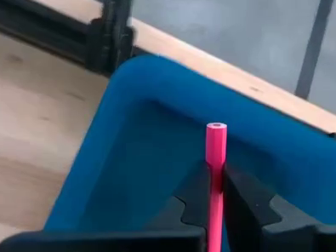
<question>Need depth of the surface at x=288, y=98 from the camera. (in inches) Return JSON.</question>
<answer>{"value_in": 7.9}</answer>
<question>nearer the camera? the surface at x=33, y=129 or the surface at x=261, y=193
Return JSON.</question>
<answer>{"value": "surface at x=261, y=193"}</answer>
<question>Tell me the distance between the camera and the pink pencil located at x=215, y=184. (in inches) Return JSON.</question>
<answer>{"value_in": 3.2}</answer>
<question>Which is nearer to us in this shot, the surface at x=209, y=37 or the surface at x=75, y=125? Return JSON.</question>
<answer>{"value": "surface at x=75, y=125"}</answer>
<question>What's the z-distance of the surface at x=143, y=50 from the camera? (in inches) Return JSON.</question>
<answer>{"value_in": 7.1}</answer>
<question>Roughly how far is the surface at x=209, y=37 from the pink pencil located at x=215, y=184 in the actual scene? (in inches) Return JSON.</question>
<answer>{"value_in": 44.1}</answer>
